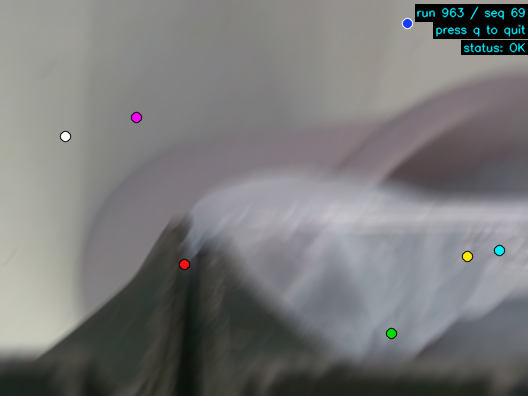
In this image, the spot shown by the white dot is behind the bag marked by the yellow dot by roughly 0.225 meters.
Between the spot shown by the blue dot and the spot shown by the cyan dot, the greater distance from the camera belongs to the spot shown by the blue dot.
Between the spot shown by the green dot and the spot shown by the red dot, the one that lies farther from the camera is the spot shown by the green dot.
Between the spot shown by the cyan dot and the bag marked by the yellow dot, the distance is 0.009 meters.
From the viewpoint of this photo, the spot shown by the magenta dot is 0.426 meters away.
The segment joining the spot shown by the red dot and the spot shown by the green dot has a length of 0.083 meters.
